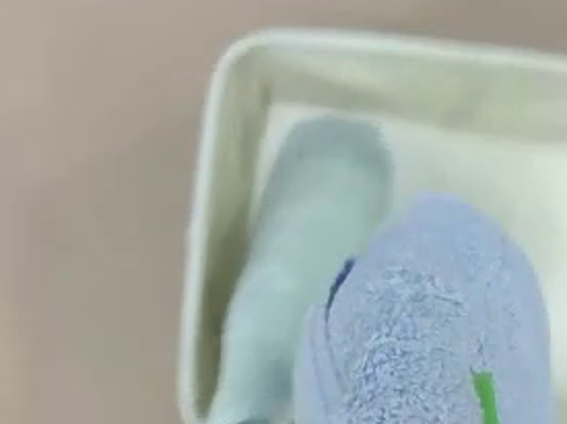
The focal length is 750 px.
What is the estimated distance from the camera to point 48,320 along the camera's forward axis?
527 millimetres

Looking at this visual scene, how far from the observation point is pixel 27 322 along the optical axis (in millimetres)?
528

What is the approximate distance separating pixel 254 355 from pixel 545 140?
0.864ft

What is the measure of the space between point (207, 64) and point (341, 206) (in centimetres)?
16.5

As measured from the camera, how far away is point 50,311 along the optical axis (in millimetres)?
527

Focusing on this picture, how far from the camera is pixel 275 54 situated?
400mm

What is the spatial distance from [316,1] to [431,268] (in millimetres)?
406

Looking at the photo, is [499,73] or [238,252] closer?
[499,73]

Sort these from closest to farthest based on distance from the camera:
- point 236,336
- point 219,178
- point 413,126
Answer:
point 236,336
point 219,178
point 413,126

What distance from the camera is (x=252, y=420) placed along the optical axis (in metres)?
0.318

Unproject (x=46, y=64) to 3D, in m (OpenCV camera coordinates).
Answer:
(-0.180, -0.109, 0.537)

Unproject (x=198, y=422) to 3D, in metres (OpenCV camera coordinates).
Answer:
(-0.046, 0.109, 0.379)

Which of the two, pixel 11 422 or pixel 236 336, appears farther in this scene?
pixel 11 422

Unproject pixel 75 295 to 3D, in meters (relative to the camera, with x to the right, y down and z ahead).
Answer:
(-0.152, 0.059, 0.526)

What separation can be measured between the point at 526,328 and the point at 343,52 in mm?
251

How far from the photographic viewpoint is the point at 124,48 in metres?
0.532

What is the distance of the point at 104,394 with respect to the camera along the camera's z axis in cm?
52.1

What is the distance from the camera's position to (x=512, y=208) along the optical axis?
19.65 inches

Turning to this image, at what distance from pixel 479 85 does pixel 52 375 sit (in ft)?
1.179

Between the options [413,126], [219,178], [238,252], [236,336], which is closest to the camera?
[236,336]

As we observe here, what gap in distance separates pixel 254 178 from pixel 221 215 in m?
0.101

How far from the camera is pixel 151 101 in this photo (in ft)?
1.735

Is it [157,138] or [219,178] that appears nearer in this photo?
[219,178]
